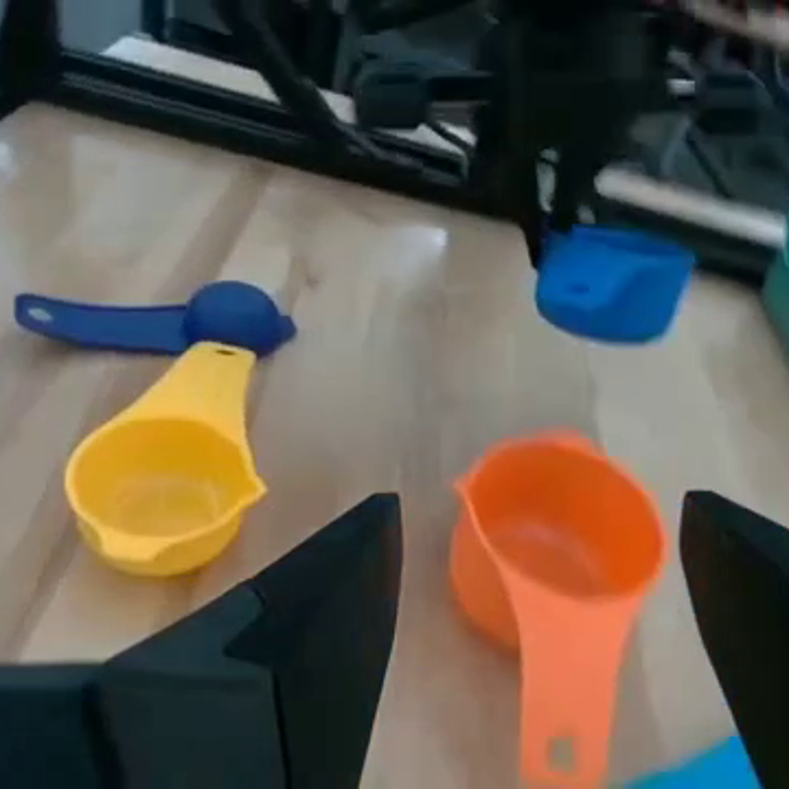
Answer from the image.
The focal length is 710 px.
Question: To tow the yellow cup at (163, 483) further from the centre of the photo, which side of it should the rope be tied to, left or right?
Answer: Left

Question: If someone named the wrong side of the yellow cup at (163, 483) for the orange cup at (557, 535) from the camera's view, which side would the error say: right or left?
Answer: Left

